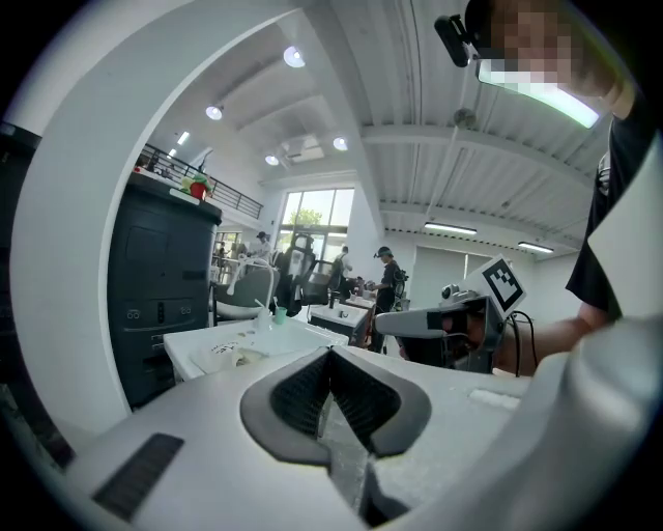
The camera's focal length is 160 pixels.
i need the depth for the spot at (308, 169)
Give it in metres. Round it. 5.50 metres.
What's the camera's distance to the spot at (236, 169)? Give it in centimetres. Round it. Somewhere near 515 centimetres.
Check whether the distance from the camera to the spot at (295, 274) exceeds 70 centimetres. Yes
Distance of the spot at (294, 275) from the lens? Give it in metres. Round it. Around 1.62 metres.
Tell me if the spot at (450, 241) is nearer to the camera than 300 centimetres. No
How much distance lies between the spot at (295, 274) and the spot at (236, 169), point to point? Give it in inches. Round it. That's roughly 248 inches.
